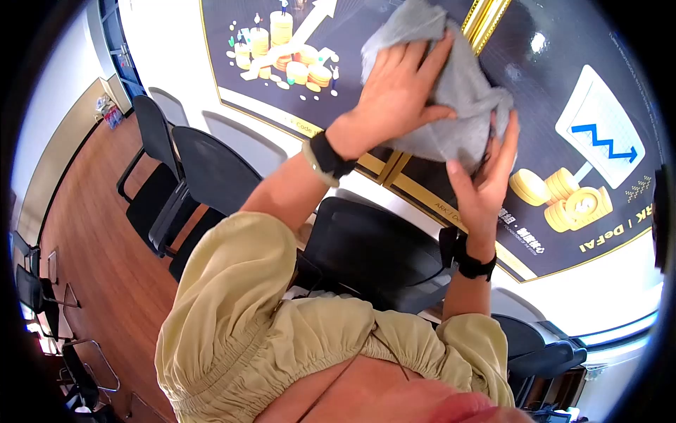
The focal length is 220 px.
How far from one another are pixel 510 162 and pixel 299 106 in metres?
0.367

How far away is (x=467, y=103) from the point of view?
175 mm

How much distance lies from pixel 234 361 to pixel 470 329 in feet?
1.017

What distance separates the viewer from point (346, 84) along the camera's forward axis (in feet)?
0.944

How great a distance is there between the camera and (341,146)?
0.241 m

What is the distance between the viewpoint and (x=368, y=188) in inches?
22.44

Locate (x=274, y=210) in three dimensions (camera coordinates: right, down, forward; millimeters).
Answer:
(-83, -11, 268)

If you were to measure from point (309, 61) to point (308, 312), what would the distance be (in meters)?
0.359

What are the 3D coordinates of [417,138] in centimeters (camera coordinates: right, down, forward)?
(11.1, -11.3, 27.7)

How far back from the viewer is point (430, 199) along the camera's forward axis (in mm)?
417

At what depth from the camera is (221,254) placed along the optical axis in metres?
0.227

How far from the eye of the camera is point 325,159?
243 mm

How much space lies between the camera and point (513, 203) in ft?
0.935

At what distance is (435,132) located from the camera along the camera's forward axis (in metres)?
0.251

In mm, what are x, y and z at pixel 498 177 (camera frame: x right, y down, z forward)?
(171, -45, 184)
